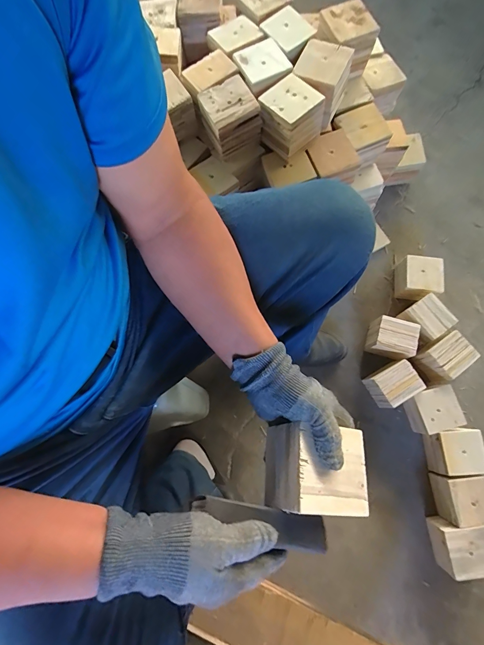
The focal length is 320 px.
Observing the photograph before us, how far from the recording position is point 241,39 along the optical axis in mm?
661

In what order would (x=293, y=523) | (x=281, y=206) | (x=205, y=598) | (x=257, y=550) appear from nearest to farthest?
1. (x=205, y=598)
2. (x=257, y=550)
3. (x=293, y=523)
4. (x=281, y=206)

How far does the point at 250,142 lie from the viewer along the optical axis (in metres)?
0.670

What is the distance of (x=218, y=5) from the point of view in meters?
0.669

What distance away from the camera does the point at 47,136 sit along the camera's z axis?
0.188 m

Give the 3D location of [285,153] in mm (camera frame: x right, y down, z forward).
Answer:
(89, -345, 654)

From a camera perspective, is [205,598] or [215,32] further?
[215,32]

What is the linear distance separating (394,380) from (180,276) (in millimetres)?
594

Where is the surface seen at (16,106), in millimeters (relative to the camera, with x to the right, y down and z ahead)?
(-119, -113, 169)

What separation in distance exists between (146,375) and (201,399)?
15.70 inches

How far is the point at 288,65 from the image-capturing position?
614 mm

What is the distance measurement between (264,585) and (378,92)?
43.86 inches

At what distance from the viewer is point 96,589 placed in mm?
263

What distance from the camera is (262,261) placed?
400mm

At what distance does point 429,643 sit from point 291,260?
0.881 meters

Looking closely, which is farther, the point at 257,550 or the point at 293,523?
the point at 293,523

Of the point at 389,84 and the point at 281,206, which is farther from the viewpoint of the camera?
the point at 389,84

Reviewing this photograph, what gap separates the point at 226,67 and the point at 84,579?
0.790 meters

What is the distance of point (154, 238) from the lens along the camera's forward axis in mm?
354

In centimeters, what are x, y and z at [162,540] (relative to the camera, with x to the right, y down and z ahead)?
(-6.9, 19.0, 27.9)

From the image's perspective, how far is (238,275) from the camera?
380mm

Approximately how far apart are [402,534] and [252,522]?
0.621m

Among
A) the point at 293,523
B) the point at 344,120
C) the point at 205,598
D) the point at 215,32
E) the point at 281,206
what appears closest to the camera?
the point at 205,598
